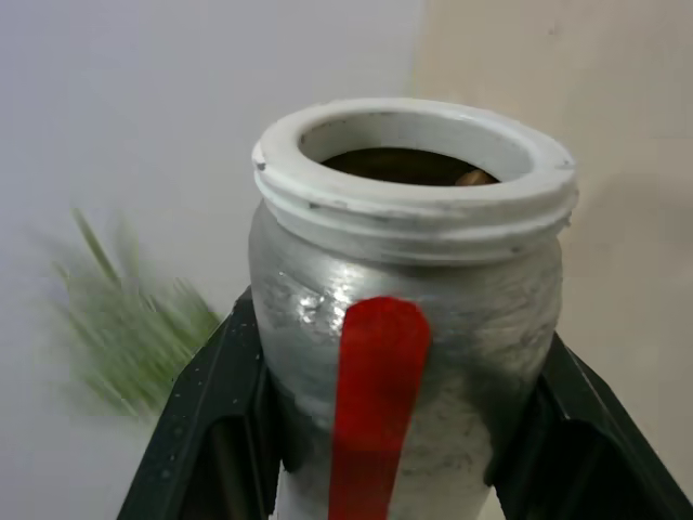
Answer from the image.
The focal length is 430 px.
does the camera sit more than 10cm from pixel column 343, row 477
no
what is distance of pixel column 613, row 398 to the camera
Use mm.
It's about 64mm away.
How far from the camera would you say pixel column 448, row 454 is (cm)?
It's roughly 6.2cm from the lens.
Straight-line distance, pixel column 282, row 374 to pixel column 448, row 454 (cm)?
Somewhere around 2.7cm.
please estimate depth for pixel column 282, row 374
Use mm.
62mm or so.
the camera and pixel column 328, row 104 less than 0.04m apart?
no
